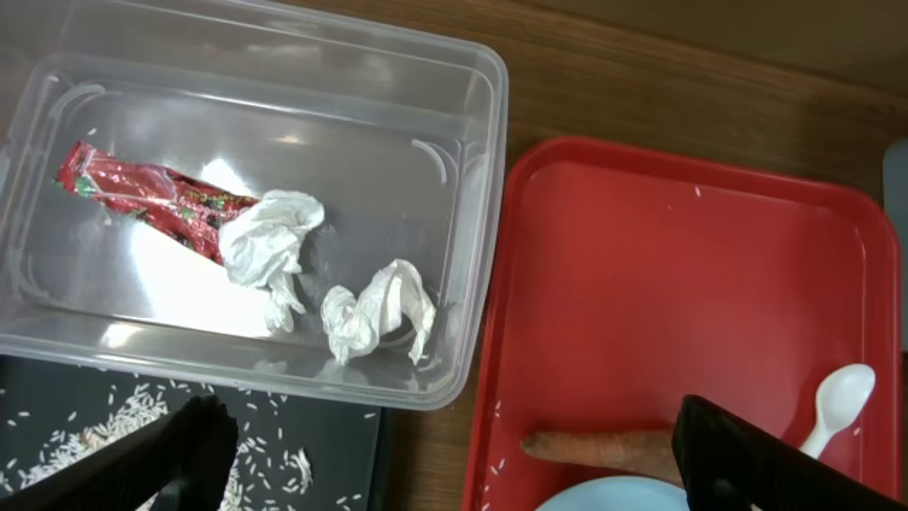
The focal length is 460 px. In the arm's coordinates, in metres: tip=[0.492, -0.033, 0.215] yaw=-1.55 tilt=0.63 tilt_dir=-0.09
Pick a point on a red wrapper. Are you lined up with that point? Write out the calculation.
Red wrapper: pixel (142, 185)
Spot straight below the gripper: (426, 362)
Gap right in the image ≈ -0.185 m
Gap up in the image ≈ 0.109 m
Image right, in the arm's axes = (cos(yaw), sin(yaw)) = (cos(-1.55), sin(-1.55)) = (0.021, -1.000)
Image up, in the arm's axes = (-sin(yaw), cos(yaw)) = (1.000, 0.021)
Move = gap right × image right + gap up × image up = -0.185 × (0.021, -1.000) + 0.109 × (1.000, 0.021) = (0.105, 0.187) m
Goal = tip + move = (0.492, -0.033) + (0.105, 0.187) = (0.597, 0.154) m
Distance to move = √(0.105² + 0.187²) = 0.214 m
Lined up (within 0.02 m)? 0.214 ≥ 0.02, so no
